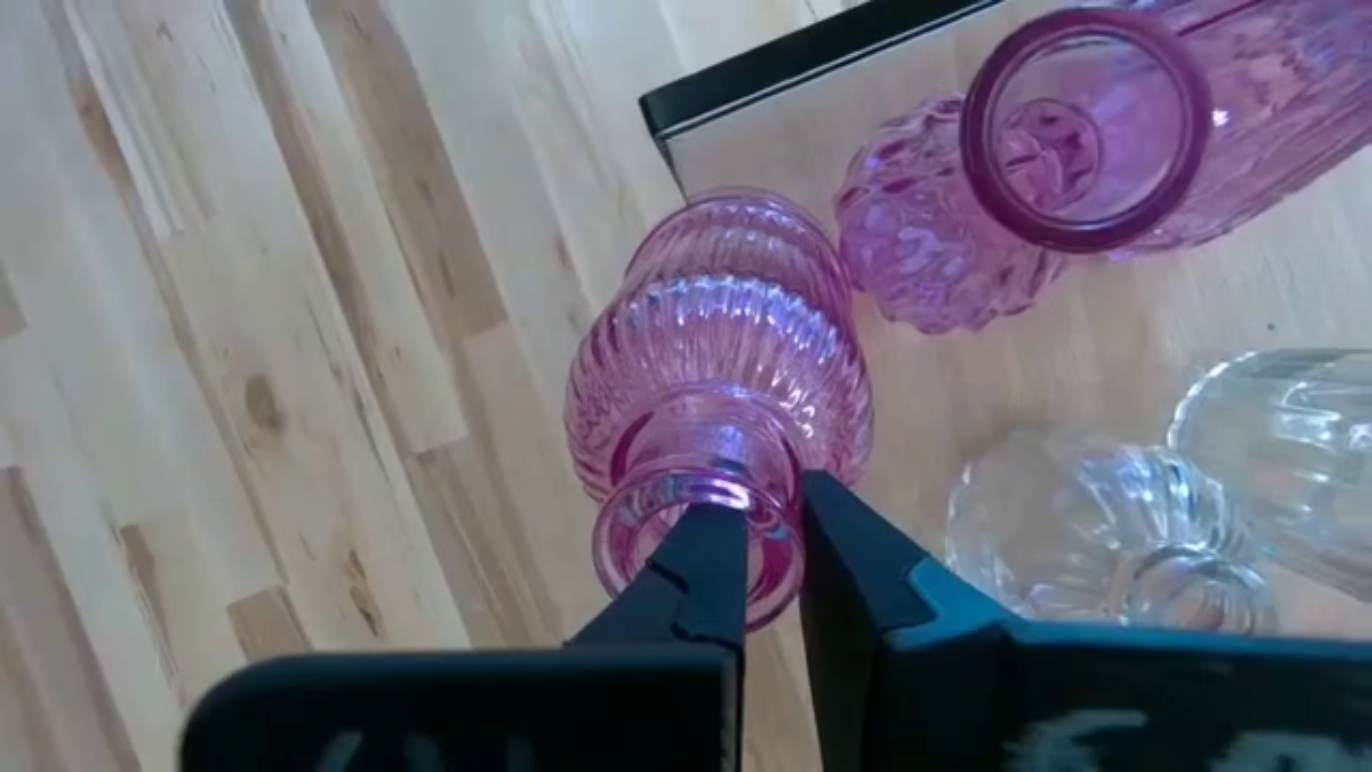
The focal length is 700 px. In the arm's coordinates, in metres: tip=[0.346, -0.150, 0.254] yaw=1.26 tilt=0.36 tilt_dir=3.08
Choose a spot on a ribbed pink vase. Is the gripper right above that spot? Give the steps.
Ribbed pink vase: at (719, 397)
Spot straight below the gripper: (767, 504)
Offset right in the image ≈ -0.007 m
Offset up in the image ≈ 0.017 m
Image right, in the arm's axes = (cos(yaw), sin(yaw)) = (cos(1.26), sin(1.26)) = (0.306, 0.952)
Image up, in the arm's axes = (-sin(yaw), cos(yaw)) = (-0.952, 0.306)
Move = offset right · image right + offset up · image up = -0.007 · (0.306, 0.952) + 0.017 · (-0.952, 0.306) = (-0.018, -0.001) m
Target = tip + move = (0.346, -0.150) + (-0.018, -0.001) = (0.328, -0.151) m
Length of the move = √((-0.018)² + (-0.001)²) = 0.018 m
Lined up (within 0.02 m)? 0.018 < 0.02, so yes
